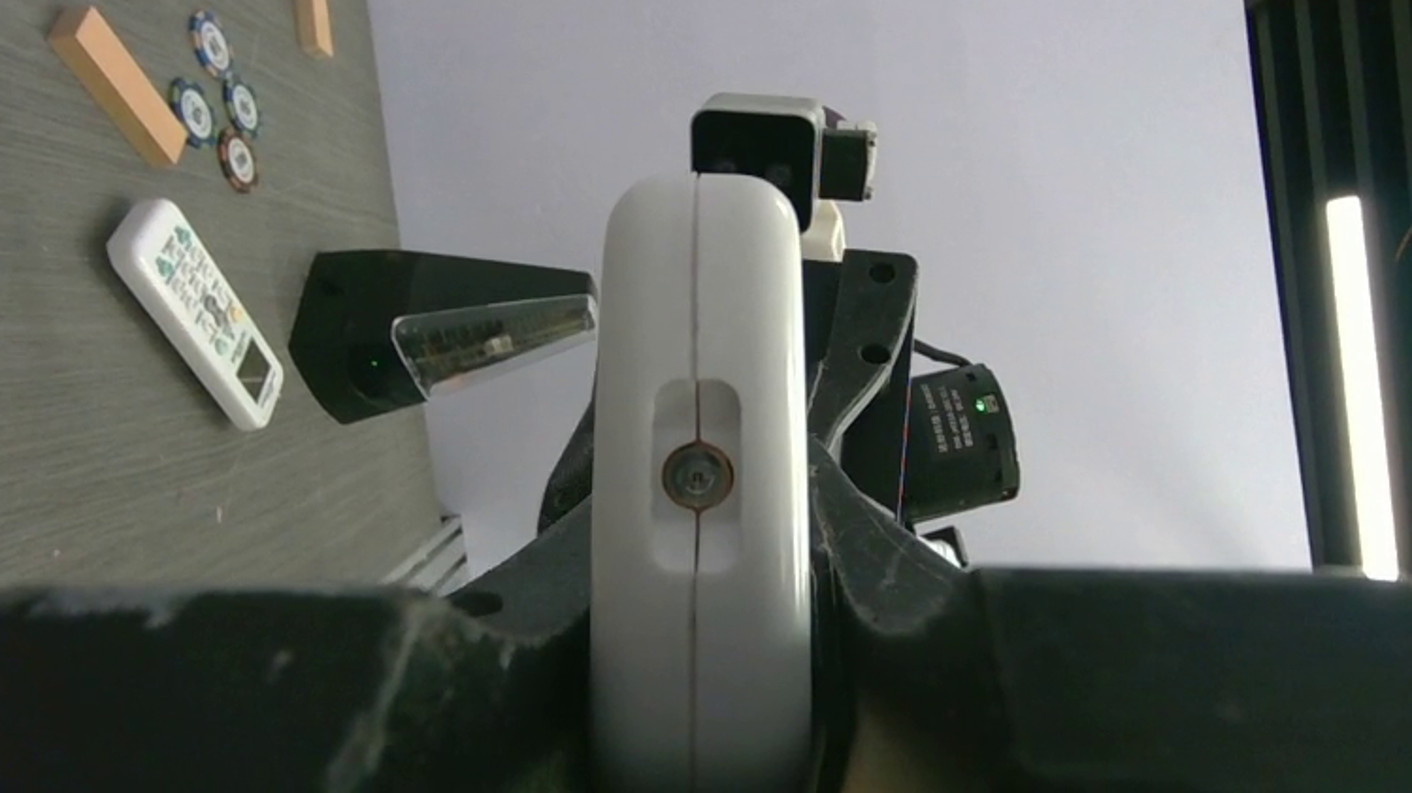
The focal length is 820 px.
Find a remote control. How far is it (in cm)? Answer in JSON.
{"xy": [161, 257], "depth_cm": 38.5}
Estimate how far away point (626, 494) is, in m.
0.069
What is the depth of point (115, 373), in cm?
37.4
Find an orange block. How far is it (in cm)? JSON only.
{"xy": [83, 38], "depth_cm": 36.5}
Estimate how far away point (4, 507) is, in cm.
30.6
